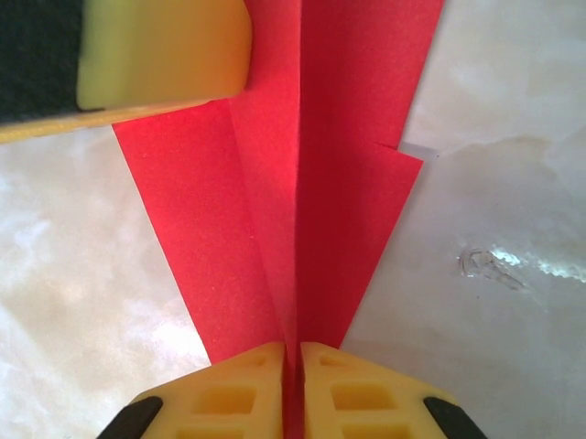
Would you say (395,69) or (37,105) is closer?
(37,105)

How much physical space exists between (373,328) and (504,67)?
0.068 m

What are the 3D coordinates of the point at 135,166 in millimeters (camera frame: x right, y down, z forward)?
(-45, -16, 103)

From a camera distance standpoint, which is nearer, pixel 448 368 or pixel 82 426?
pixel 448 368

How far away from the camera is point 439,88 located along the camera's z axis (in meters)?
0.084

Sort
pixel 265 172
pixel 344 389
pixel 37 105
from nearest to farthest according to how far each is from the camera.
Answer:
pixel 37 105 < pixel 344 389 < pixel 265 172

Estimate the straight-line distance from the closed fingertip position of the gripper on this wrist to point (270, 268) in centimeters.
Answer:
2.4

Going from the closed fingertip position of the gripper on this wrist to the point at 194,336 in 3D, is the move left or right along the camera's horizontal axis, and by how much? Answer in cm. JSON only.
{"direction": "left", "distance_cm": 2.9}

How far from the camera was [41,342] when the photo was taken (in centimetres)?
11.5

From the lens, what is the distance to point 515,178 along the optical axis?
8.1cm

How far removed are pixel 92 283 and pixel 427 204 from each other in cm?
9.9

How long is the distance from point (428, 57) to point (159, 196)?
7.9 cm

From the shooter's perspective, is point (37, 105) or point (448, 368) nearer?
point (37, 105)

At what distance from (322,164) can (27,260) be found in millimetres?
100

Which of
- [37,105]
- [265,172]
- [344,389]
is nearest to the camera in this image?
[37,105]

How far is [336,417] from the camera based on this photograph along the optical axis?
0.057 metres

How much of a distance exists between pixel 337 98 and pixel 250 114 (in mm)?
22

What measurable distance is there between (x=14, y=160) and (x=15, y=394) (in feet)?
0.253

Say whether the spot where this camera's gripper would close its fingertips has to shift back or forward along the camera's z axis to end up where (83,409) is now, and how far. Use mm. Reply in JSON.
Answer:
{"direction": "forward", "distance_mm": 18}

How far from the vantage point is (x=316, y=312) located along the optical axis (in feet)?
0.298

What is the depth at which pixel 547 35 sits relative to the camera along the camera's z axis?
0.257 ft

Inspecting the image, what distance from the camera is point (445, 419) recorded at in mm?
57

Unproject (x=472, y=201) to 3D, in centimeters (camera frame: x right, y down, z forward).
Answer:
(4.1, -0.5, 8.3)

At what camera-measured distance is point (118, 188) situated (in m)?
0.106

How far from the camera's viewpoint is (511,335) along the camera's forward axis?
0.270 feet

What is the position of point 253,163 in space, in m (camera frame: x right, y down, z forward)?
(-0.011, -0.016, 0.094)

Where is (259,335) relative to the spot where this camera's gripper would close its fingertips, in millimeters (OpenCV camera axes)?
(-10, -5, 3)
